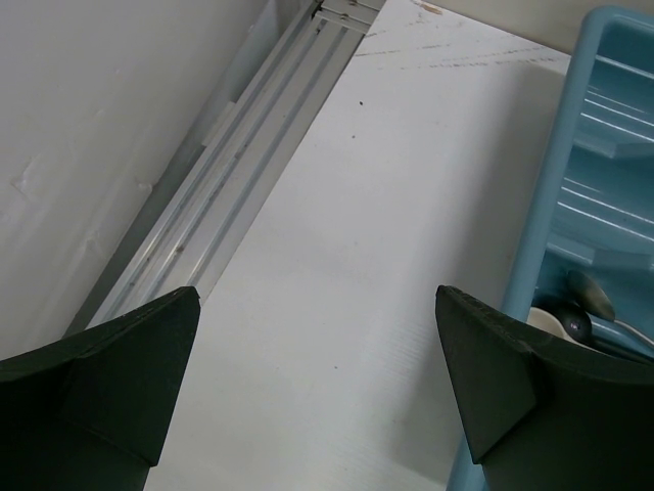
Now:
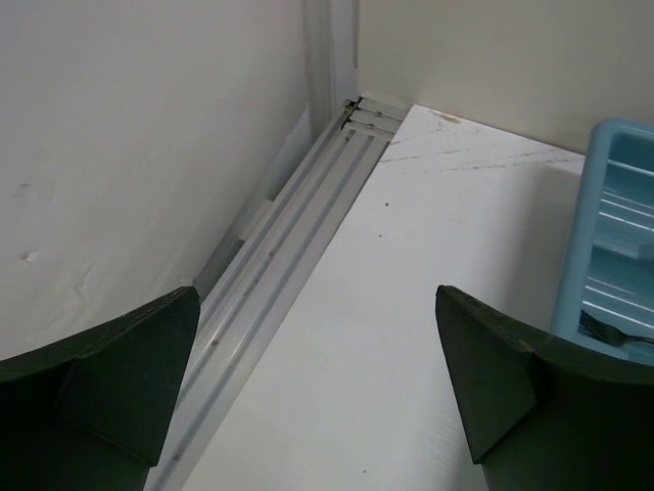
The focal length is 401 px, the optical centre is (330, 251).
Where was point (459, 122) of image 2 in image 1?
[441, 13]
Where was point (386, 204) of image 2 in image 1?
[360, 102]
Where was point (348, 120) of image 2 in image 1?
[320, 8]
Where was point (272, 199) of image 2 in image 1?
[235, 101]
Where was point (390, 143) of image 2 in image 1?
[366, 36]
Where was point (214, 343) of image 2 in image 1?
[178, 249]
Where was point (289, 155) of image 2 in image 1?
[254, 51]
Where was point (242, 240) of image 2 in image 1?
[204, 146]
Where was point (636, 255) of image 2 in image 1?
[611, 154]
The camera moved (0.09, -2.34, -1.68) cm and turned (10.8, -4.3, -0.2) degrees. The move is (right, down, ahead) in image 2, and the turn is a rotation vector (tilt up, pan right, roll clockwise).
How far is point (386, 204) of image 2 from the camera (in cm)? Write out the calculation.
In image 1: (360, 102)
Lens distortion: small
With the camera's turn undone = (360, 102) rotated by (-10.8, 4.3, 0.2) degrees = (389, 183)
Shift in y = 183 - 204 = -21 px
Pixels from centre = 183 - 251 = -68 px
Depth = (focal length * move down - pixels from centre * move ahead) / shift = (401 * (-2.34) - (-68) * (-1.68)) / (-21) = (-938.34 - 114.24) / (-21) = -1052.58 / (-21) = 50.1 cm
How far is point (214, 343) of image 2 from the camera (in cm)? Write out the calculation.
In image 1: (178, 249)
Lens distortion: small
With the camera's turn undone = (178, 249) rotated by (-10.8, 4.3, 0.2) degrees = (209, 324)
Shift in y = 324 - 343 = -19 px
Pixels from centre = 324 - 251 = 73 px
Depth = (focal length * move down - pixels from centre * move ahead) / shift = (401 * (-2.34) - 73 * (-1.68)) / (-19) = (-938.34 - (-122.64)) / (-19) = -815.7 / (-19) = 42.9 cm
